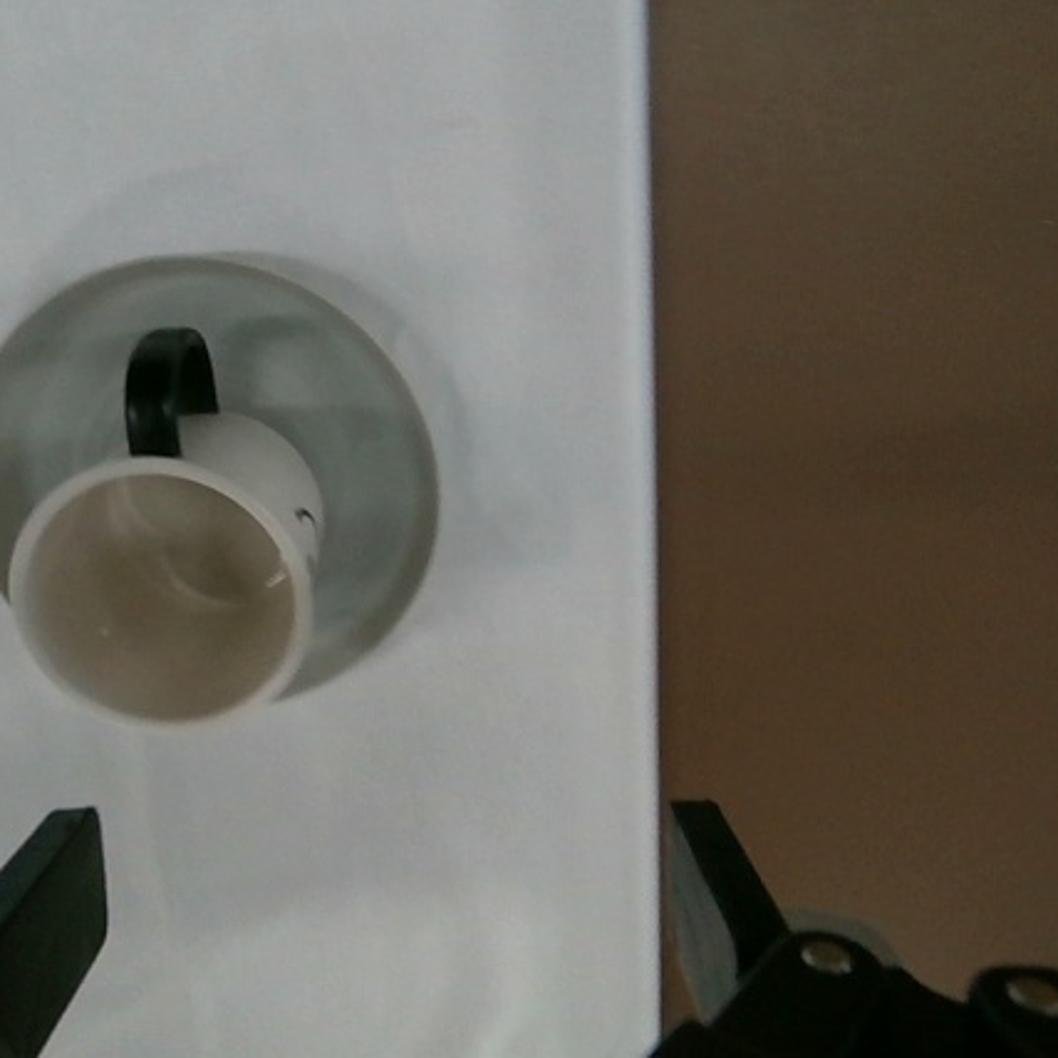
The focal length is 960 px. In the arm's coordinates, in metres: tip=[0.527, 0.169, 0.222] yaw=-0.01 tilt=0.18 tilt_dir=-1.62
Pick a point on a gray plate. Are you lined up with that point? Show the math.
Gray plate: at (298, 367)
Spot straight below the gripper: (419, 464)
Gap right in the image ~ -0.045 m
Gap up in the image ~ 0.039 m
Image right, in the arm's axes = (cos(yaw), sin(yaw)) = (cos(-0.01), sin(-0.01)) = (1.000, -0.010)
Image up, in the arm's axes = (-sin(yaw), cos(yaw)) = (0.010, 1.000)
Move = gap right * image right + gap up * image up = -0.045 * (1.000, -0.010) + 0.039 * (0.010, 1.000) = (-0.045, 0.039) m
New position = tip + move = (0.527, 0.169) + (-0.045, 0.039) = (0.482, 0.208) m
Distance to move = sqrt((-0.045)**2 + 0.039**2) = 0.060 m
Lined up (within 0.02 m)? 0.060 >= 0.02, so no
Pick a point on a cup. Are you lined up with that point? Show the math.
Cup: at (159, 568)
Spot straight below the gripper: (419, 464)
Gap right in the image ~ -0.103 m
Gap up in the image ~ -0.039 m
Image right, in the arm's axes = (cos(yaw), sin(yaw)) = (cos(-0.01), sin(-0.01)) = (1.000, -0.010)
Image up, in the arm's axes = (-sin(yaw), cos(yaw)) = (0.010, 1.000)
Move = gap right * image right + gap up * image up = -0.103 * (1.000, -0.010) + (-0.039) * (0.010, 1.000) = (-0.103, -0.038) m
New position = tip + move = (0.527, 0.169) + (-0.103, -0.038) = (0.424, 0.131) m
Distance to move = sqrt((-0.103)**2 + (-0.038)**2) = 0.110 m
Lined up (within 0.02 m)? 0.110 >= 0.02, so no
